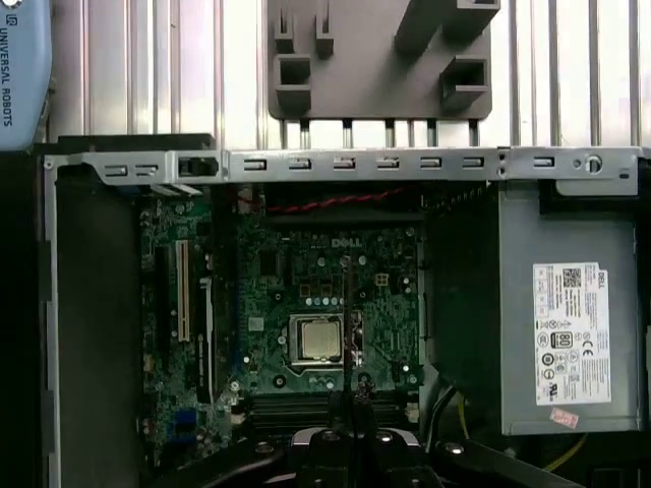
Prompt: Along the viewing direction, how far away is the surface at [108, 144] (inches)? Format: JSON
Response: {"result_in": 9}

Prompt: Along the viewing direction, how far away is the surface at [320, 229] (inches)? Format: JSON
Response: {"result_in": 14}

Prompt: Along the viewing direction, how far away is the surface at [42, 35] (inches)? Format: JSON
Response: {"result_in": 13}

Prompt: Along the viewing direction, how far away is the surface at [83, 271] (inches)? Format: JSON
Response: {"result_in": 10}

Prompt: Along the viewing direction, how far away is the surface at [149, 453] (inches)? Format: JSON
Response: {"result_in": 14}

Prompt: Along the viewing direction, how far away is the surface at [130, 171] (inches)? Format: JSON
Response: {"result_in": 8}

